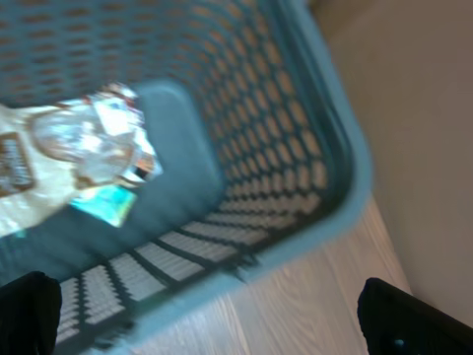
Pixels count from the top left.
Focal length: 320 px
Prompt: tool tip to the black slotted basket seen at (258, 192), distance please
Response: 33.7 centimetres

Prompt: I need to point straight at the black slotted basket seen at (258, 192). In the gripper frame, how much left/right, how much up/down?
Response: 6.9 centimetres to the right and 13.1 centimetres down

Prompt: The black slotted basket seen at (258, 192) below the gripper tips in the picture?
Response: no

